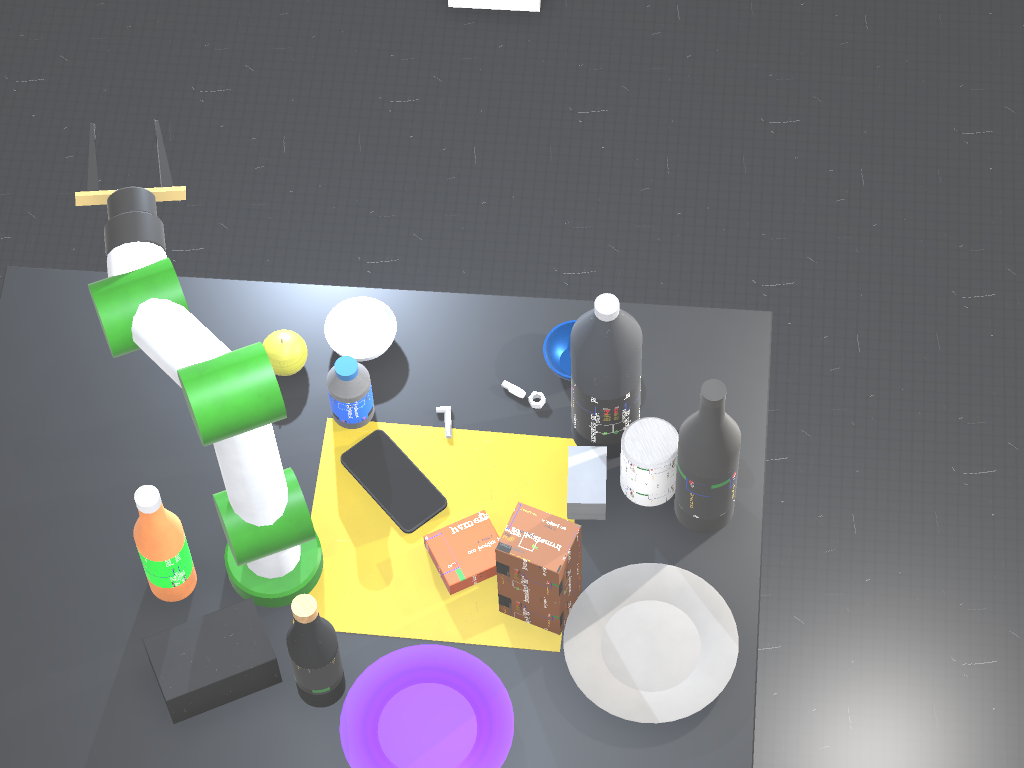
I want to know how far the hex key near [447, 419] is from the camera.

3.46m

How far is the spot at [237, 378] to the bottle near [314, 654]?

0.36m

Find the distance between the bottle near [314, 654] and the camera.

3.14m

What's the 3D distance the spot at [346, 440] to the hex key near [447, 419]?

0.13m

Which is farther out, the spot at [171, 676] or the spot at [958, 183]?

The spot at [958, 183]

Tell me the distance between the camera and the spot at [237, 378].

3.01m

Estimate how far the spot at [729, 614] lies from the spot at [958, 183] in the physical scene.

1.30m

